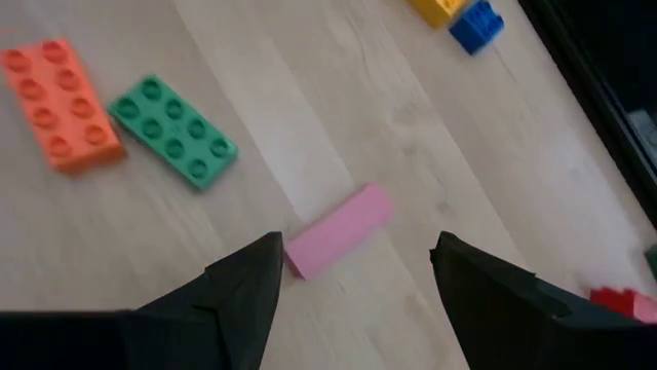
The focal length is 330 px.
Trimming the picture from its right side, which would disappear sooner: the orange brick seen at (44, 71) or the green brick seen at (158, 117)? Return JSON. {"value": "the green brick"}
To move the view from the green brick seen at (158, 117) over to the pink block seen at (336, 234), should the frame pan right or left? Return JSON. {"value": "right"}
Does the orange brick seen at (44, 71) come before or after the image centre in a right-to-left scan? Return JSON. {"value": "after"}
